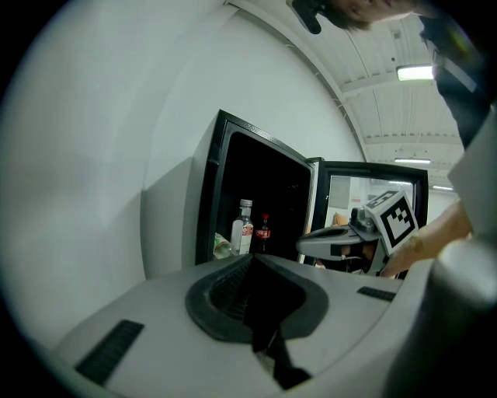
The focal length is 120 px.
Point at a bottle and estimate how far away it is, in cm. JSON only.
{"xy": [242, 228], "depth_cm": 36.3}
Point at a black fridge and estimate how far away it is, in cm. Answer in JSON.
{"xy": [278, 195], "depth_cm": 45.3}
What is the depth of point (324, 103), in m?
1.219
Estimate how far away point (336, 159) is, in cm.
143.4
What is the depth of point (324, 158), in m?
1.206
